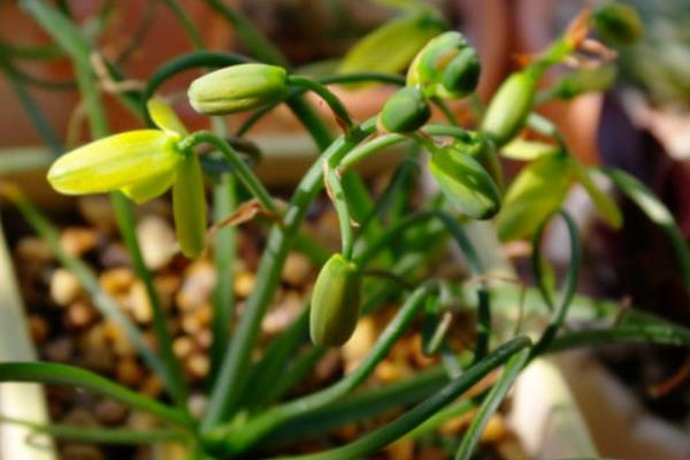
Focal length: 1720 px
### Between the spot at (188, 346) and the cluster of buds at (431, 82), which is further from where the shot was taken? Use a full sentence.
Of the cluster of buds at (431, 82) and the spot at (188, 346), the camera is farther from the spot at (188, 346).

### farther from camera: the spot at (223, 254) or the spot at (346, 316)? Use a full sentence.
Given the spot at (223, 254) and the spot at (346, 316), the farther one from the lens is the spot at (223, 254).

### Give an estimate of the distance between the yellow flower at (143, 173) and the cluster of buds at (431, 82). Measure in millimetres. No need to be exact. Use a full sentence.
The estimated distance from the cluster of buds at (431, 82) to the yellow flower at (143, 173) is 43 mm.

### Work out how far the yellow flower at (143, 173) is from the camera's viewpoint. Measure in millimetres. No need to be exact. Use a full sentence.
The scene depth at the yellow flower at (143, 173) is 245 mm.

### What's the camera depth reading for the spot at (6, 374) in millimetres? No need to be exact. Tell me briefly.
The spot at (6, 374) is at a depth of 244 mm.

